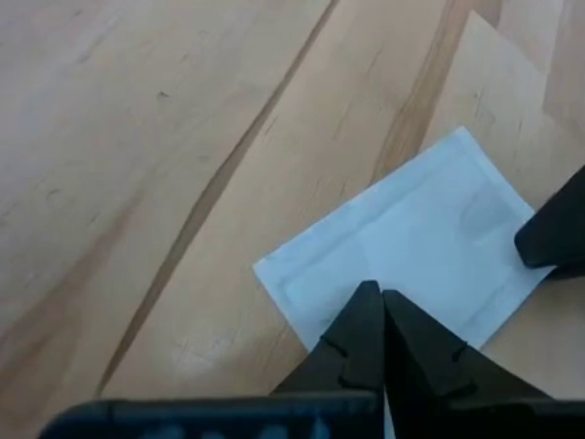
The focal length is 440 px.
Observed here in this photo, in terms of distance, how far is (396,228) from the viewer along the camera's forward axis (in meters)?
0.119

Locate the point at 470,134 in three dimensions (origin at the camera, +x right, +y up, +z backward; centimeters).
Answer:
(5.8, 2.8, -13.6)

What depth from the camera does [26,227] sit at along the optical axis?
97 millimetres

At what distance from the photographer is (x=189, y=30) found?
0.118 metres

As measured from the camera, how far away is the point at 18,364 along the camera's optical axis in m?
0.091

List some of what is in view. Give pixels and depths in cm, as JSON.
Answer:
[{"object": "plain white square packet", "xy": [415, 242], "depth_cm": 11.9}]

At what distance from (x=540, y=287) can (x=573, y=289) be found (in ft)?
0.047

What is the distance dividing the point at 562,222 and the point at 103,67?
0.402ft

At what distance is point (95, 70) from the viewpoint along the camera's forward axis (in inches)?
4.28

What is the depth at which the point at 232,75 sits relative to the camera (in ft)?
0.391

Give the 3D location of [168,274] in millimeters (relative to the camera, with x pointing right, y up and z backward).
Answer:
(-27, -12, -100)

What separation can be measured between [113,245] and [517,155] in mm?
124

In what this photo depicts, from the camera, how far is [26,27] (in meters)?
0.107

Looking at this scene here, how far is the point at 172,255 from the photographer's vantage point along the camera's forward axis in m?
0.102

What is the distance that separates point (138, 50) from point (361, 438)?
10.7 centimetres

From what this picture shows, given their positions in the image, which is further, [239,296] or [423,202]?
[423,202]

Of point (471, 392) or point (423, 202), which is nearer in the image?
point (471, 392)

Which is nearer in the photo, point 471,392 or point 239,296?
point 471,392
